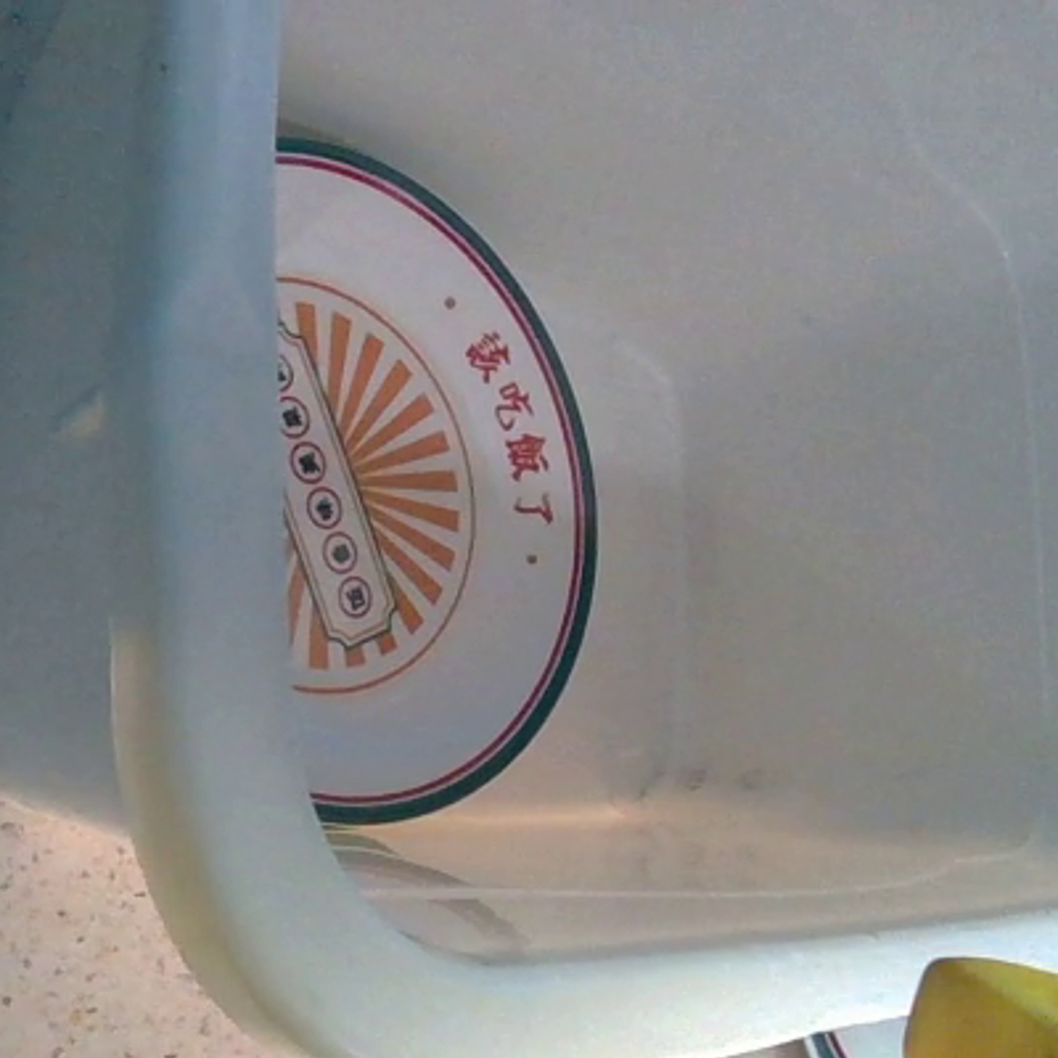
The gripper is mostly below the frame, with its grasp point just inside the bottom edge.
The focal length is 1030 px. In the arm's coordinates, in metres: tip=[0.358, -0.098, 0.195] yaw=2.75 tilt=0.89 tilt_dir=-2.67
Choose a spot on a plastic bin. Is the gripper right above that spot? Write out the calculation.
Plastic bin: at (868, 265)
Where the gripper would land: (365, 1003)
Error right in the picture ≈ 0.258 m
Error up in the picture ≈ 0.194 m
Picture right, in the arm's axes = (cos(yaw), sin(yaw)) = (cos(2.75), sin(2.75)) = (-0.924, 0.382)
Picture up, in the arm's axes = (-sin(yaw), cos(yaw)) = (-0.382, -0.924)
Move = error right × picture right + error up × picture up = 0.258 × (-0.924, 0.382) + 0.194 × (-0.382, -0.924) = (-0.312, -0.081) m
Target = tip + move = (0.358, -0.098) + (-0.312, -0.081) = (0.046, -0.179) m
Distance to move = √((-0.312)² + (-0.081)²) = 0.322 m
Lined up (within 0.02 m)? 0.322 ≥ 0.02, so no
